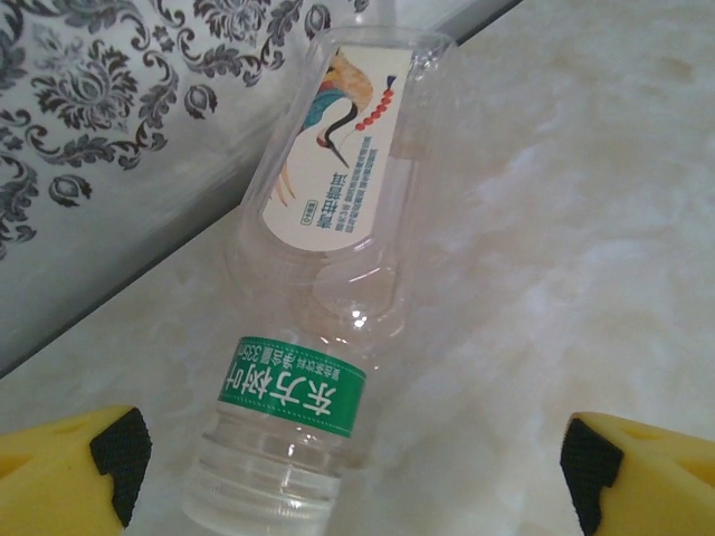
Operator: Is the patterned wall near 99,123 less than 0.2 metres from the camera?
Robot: yes
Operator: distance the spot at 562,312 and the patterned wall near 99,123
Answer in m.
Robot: 0.179 metres
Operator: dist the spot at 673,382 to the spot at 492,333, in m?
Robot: 0.059 metres
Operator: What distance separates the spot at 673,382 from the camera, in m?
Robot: 0.143 metres
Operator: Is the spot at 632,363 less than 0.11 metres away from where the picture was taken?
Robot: no
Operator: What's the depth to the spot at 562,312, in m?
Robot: 0.159 metres
